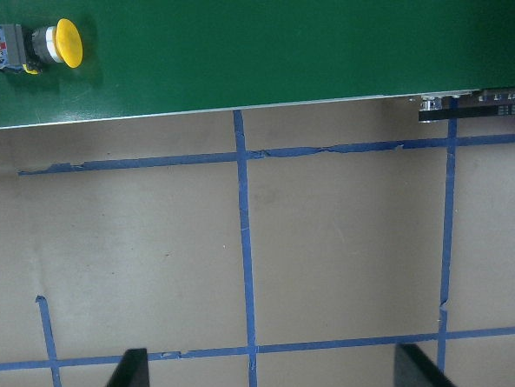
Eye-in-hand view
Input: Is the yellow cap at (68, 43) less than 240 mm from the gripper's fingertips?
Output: no
